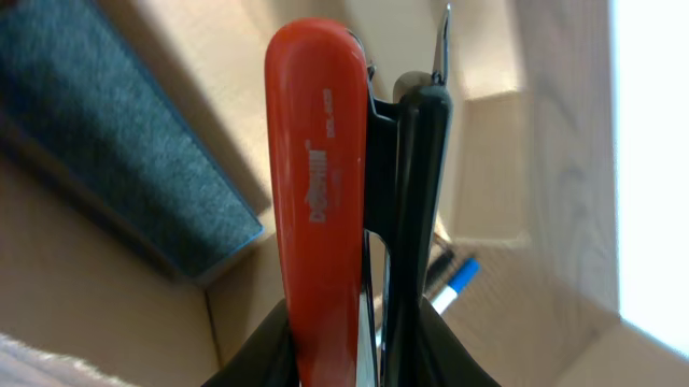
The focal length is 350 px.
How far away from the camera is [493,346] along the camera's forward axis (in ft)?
1.649

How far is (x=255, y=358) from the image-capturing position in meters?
0.063

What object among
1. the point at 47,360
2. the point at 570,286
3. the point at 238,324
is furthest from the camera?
the point at 570,286

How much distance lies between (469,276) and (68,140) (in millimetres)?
350

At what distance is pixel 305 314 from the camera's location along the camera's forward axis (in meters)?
0.073

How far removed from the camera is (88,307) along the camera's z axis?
12.9 centimetres

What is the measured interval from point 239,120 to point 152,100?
53mm

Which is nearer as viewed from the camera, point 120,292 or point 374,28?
point 120,292

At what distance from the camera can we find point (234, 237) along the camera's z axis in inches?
7.97

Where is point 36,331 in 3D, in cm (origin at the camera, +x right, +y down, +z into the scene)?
(-9.4, 4.2, 10.5)

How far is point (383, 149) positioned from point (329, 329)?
40mm

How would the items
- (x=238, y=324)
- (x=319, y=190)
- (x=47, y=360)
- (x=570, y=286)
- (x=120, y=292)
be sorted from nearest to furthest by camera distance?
1. (x=319, y=190)
2. (x=47, y=360)
3. (x=120, y=292)
4. (x=238, y=324)
5. (x=570, y=286)

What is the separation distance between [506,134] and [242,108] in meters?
0.174

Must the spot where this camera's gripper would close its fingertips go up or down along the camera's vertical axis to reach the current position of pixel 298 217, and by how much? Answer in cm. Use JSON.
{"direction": "up", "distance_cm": 2.9}

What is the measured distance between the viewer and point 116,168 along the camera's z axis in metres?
0.158

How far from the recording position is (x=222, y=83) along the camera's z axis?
189 mm

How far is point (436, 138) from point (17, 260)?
14.0 centimetres

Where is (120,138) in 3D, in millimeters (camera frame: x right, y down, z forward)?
(-101, -25, 154)

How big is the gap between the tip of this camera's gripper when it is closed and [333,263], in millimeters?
34

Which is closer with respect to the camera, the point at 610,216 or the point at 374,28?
the point at 374,28

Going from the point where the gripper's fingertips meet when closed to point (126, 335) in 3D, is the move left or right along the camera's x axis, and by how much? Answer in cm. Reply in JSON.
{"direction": "left", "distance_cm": 8.6}

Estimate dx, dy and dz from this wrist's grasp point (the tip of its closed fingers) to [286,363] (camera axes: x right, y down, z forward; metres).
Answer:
(-0.012, 0.002, -0.022)

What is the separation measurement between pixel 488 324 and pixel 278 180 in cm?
48.2

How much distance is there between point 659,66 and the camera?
0.360 m

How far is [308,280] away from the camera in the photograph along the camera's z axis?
0.228ft

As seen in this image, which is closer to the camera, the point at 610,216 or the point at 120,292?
the point at 120,292

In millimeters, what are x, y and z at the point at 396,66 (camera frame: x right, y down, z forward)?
(33, -87, 236)
